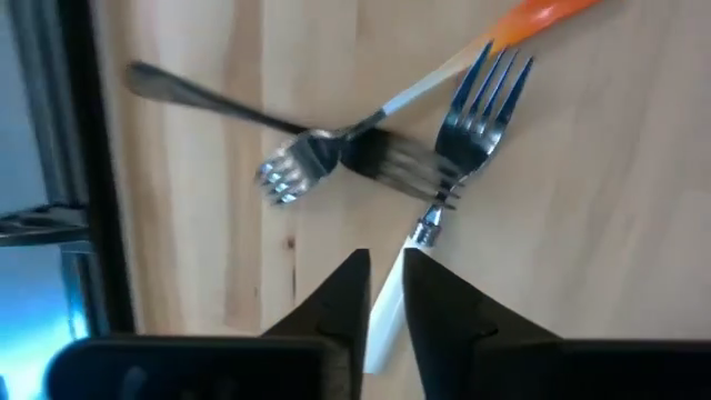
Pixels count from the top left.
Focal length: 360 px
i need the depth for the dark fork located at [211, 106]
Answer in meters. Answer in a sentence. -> The depth is 0.170 metres.
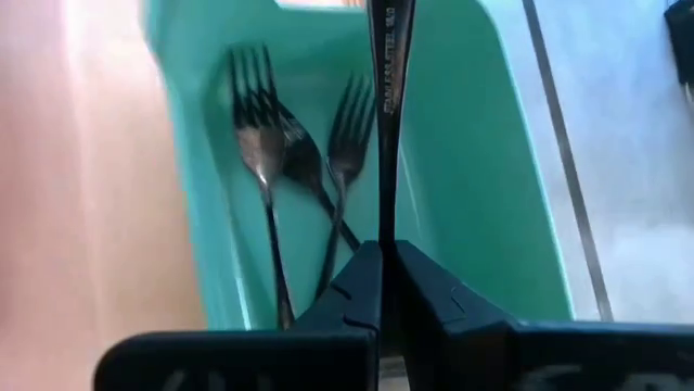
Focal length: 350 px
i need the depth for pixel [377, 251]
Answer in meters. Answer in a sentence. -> The depth is 0.096 metres.
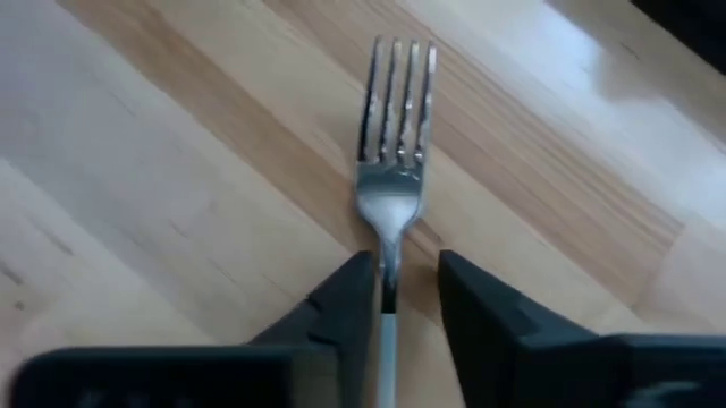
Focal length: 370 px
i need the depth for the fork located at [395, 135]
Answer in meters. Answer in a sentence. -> The depth is 0.109 metres.
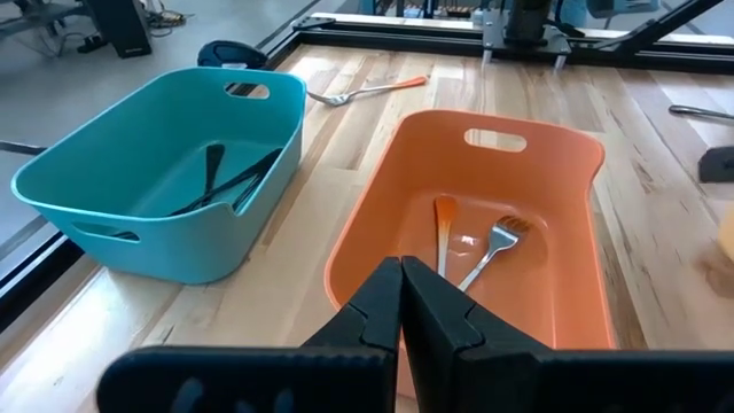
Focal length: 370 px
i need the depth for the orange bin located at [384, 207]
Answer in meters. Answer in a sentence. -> The depth is 0.260 metres.
